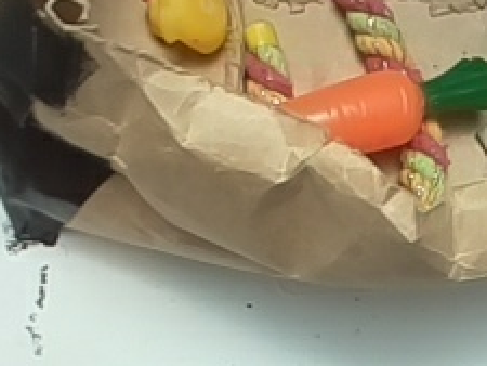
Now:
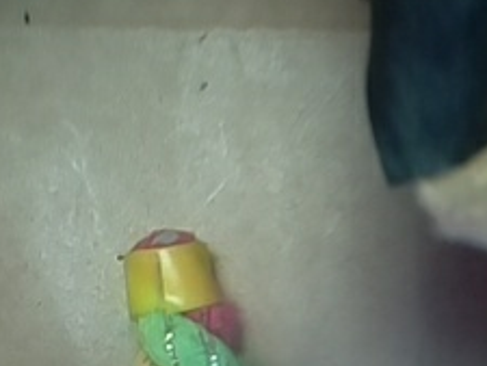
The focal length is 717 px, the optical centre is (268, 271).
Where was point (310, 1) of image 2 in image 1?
out of view
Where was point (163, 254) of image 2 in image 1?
out of view
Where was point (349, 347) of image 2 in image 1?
out of view
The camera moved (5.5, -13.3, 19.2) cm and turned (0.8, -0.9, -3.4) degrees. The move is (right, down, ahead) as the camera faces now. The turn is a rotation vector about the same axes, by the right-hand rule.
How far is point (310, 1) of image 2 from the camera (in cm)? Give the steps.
In image 1: out of view, so can't triangulate
Estimated depth ≈ 11.5 cm
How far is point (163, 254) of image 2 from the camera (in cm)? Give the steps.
In image 1: out of view, so can't triangulate
Estimated depth ≈ 10.2 cm
